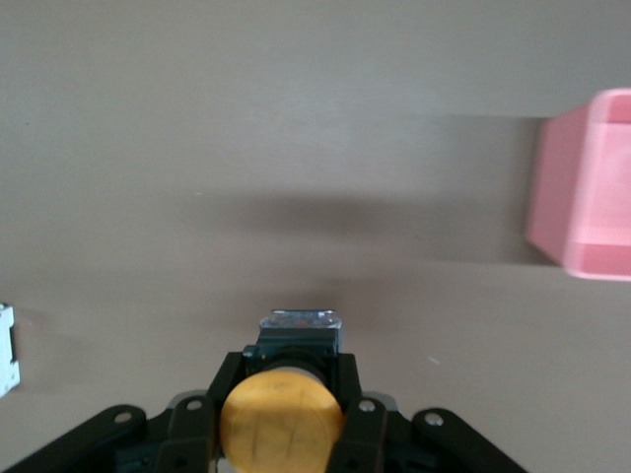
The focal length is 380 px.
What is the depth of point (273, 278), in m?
0.309
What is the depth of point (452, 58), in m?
0.274
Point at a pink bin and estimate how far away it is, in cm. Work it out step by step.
Pixel: (579, 219)
Endpoints: (579, 107), (579, 276)
Apparent size = 276 - 107 = 169 px
Physical size ≈ 10.4 cm
Depth = focal length × physical size / apparent size = 380 × 10.4 / 169 = 23.4 cm
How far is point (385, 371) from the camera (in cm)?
32.0
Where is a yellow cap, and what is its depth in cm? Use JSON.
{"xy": [281, 421], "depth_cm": 11.4}
